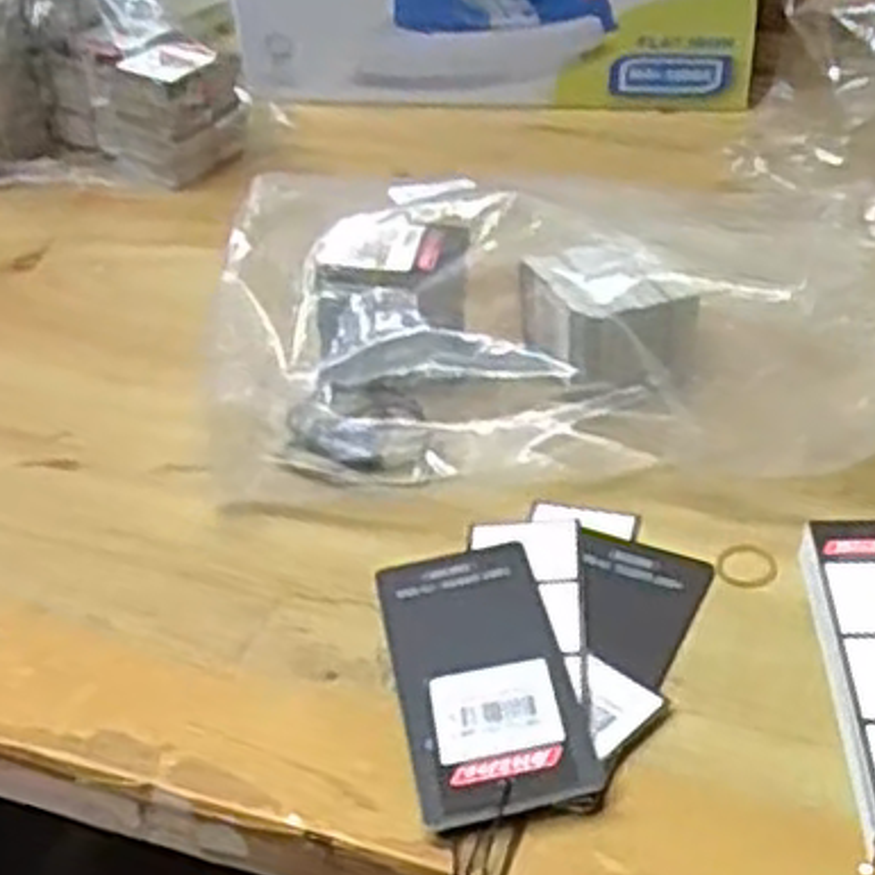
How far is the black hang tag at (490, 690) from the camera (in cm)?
39.4
